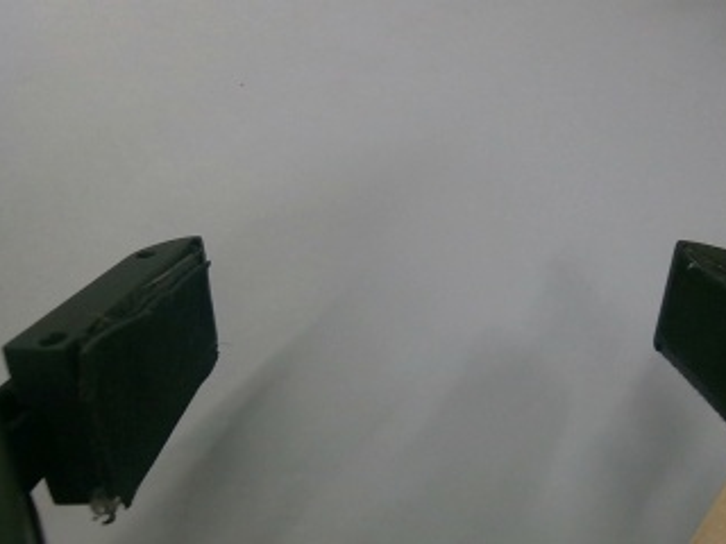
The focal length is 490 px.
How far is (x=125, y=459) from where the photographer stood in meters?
0.070

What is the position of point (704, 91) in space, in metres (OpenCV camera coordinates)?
(0.122, -0.064, 0.165)

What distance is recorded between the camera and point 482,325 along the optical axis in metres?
0.123

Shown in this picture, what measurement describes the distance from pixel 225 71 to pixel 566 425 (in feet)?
0.523

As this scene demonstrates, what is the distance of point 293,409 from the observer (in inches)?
4.49

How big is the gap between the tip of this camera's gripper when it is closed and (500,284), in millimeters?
25

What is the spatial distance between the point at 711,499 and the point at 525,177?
0.311 feet

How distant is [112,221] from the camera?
0.146m

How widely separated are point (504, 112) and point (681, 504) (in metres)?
0.123

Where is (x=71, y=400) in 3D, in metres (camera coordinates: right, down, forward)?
(-0.036, 0.016, 0.063)

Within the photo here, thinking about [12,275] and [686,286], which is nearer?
[686,286]

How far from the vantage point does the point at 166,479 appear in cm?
10.8

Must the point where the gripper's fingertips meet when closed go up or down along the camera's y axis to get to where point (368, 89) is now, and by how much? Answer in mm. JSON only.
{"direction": "up", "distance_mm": 65}

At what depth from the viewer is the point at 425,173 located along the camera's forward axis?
0.150 m

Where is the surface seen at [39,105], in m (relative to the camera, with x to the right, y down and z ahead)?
(-0.108, -0.056, 0.173)

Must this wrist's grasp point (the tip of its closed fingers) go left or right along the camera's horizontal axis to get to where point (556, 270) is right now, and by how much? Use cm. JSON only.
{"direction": "right", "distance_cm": 3.3}

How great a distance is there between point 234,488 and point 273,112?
0.117m

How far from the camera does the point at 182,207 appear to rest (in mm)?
147

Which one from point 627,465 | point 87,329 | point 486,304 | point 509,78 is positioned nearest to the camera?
point 87,329

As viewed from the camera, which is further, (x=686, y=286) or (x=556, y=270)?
(x=556, y=270)

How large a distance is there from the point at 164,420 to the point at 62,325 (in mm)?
22

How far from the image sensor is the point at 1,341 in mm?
127

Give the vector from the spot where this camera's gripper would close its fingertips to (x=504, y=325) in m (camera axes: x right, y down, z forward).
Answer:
(0.017, 0.011, 0.012)

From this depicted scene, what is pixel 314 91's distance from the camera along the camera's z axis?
0.171m

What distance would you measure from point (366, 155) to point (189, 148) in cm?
5.6

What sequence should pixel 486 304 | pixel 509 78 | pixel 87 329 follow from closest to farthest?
pixel 87 329 → pixel 486 304 → pixel 509 78
